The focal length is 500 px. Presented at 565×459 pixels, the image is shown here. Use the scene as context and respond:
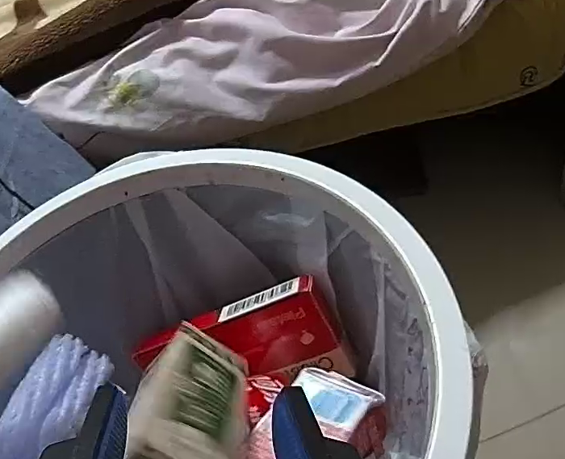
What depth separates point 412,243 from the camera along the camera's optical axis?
179 millimetres

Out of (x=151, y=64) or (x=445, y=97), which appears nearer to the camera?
(x=151, y=64)

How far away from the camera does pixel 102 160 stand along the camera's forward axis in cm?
55.4

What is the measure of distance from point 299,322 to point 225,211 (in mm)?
66

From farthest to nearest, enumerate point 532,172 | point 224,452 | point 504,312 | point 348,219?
point 532,172 > point 504,312 > point 348,219 > point 224,452

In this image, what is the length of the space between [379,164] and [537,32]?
1.355 feet

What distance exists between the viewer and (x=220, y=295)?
276 mm

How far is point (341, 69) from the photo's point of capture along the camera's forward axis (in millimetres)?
544

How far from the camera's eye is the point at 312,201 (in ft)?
0.717

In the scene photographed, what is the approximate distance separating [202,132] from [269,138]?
0.084 m

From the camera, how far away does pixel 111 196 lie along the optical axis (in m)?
0.246

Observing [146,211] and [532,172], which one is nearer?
[146,211]

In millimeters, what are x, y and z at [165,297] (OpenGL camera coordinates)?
(-66, -38, -272)

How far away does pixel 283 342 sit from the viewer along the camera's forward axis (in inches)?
9.48

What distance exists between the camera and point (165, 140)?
553mm

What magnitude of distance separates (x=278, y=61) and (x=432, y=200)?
0.476 metres

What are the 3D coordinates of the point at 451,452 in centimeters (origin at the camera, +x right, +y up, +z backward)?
(5.0, -6.0, -12.4)

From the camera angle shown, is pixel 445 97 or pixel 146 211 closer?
pixel 146 211

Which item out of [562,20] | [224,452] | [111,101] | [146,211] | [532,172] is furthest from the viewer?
[532,172]

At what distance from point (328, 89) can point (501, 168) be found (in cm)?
54.5

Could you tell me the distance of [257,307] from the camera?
238 mm

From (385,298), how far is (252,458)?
0.087 meters

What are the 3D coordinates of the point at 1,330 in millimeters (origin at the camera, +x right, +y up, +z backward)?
(-107, -38, -166)
